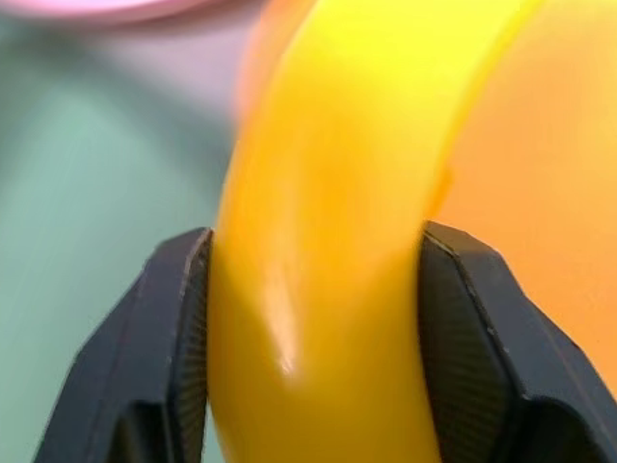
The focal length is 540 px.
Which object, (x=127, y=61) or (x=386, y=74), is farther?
(x=127, y=61)

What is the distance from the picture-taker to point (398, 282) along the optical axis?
0.264 ft

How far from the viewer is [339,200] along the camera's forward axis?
0.258 ft

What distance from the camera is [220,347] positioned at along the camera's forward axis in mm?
81

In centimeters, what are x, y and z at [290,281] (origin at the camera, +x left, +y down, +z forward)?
(0.3, 0.7, 7.8)

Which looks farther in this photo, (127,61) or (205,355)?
(127,61)

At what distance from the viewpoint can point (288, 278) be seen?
78 mm

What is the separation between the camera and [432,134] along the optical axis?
8.1 cm

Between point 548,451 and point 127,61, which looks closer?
point 548,451

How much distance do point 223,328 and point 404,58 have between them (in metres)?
0.049

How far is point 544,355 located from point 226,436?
0.154 feet

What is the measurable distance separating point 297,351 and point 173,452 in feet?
0.073

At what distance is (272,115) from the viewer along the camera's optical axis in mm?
84

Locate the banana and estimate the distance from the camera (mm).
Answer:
(328,246), 78 mm

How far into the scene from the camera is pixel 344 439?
77mm

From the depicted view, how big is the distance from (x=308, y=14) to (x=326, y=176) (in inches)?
1.13

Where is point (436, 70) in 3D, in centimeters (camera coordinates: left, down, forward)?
(-1.9, -2.4, 8.1)

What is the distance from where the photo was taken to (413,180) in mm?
81
